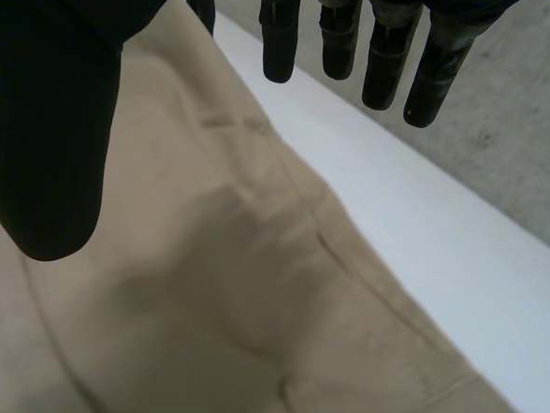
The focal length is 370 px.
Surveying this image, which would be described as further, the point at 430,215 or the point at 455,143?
the point at 455,143

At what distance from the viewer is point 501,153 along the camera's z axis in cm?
56.0

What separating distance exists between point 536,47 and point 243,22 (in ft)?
1.676

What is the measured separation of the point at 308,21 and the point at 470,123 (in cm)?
33.7

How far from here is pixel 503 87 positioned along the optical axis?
1.764ft

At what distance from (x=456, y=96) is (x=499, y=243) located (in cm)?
23.2

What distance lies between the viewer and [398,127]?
0.635m

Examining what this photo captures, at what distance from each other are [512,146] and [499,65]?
119 mm

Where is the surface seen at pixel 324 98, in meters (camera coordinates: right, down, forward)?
(0.084, -0.184, 0.635)

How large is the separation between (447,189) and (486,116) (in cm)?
12.5

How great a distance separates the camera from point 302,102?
1.907 ft

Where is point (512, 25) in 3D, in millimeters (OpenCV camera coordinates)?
(327, -249, 514)

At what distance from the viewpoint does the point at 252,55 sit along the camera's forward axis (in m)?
0.642

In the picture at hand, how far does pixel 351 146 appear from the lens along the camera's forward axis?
0.531m

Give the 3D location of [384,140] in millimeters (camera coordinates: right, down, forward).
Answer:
(179, -109, 607)

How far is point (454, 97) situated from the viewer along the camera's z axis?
1.891 ft

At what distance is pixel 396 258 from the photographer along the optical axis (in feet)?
1.286

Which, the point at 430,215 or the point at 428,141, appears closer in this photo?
the point at 430,215

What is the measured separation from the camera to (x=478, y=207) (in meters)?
0.557

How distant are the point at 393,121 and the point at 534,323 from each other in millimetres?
372
